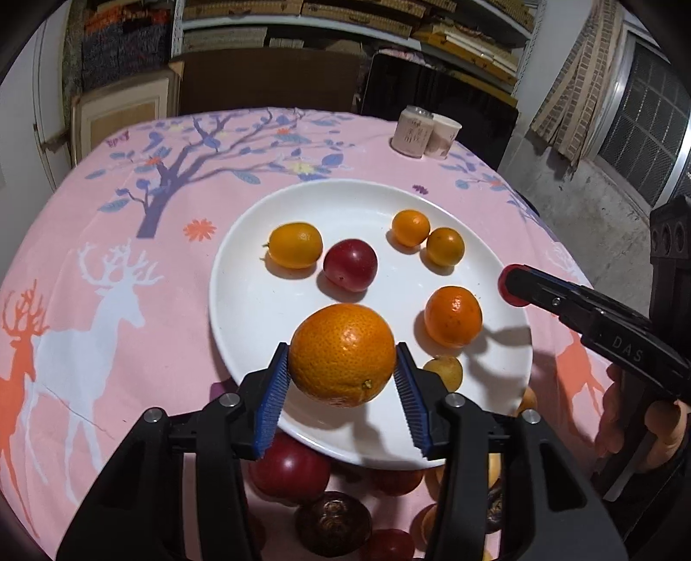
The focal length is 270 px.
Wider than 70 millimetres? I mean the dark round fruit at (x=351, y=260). no
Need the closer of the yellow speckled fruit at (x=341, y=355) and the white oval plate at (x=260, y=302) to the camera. the yellow speckled fruit
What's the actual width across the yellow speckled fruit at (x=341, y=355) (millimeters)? around 43 millimetres
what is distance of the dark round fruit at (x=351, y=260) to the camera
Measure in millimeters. around 181 millimetres
